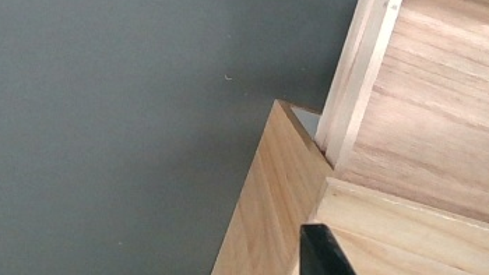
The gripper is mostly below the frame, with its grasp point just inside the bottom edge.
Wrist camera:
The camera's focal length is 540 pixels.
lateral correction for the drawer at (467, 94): right
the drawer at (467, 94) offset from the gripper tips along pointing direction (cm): 29
